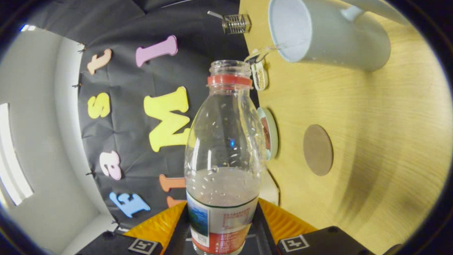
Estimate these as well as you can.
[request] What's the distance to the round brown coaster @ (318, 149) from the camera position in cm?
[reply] 27.5
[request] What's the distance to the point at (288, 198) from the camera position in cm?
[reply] 47.4
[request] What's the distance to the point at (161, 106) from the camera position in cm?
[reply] 81.7
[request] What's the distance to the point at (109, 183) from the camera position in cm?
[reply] 95.4
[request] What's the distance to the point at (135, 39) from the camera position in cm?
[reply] 79.9
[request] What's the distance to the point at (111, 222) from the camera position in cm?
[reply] 100.8
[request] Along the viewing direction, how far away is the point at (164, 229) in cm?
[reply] 8.1
